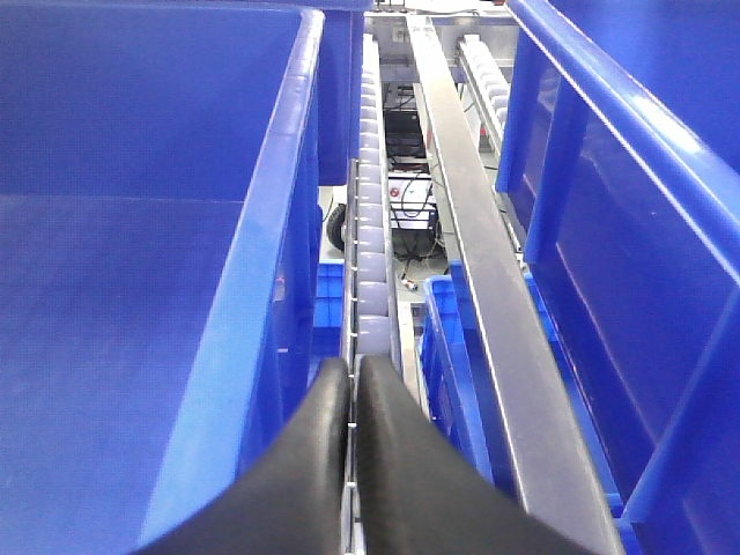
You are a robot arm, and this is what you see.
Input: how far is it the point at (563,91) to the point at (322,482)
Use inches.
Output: 12 inches.
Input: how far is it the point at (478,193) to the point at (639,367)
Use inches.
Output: 7 inches.
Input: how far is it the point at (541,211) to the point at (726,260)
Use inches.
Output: 8 inches.
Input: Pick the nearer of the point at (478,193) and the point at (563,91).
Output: The point at (563,91).
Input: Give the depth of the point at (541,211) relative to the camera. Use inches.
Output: 15 inches.
